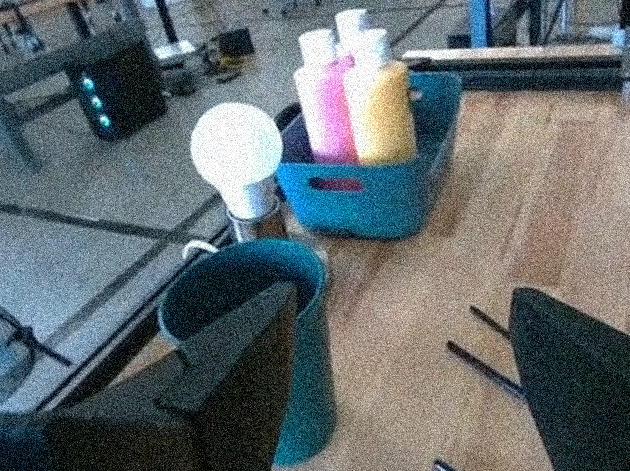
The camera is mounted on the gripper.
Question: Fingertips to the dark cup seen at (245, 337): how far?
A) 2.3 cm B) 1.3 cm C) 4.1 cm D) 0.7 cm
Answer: C

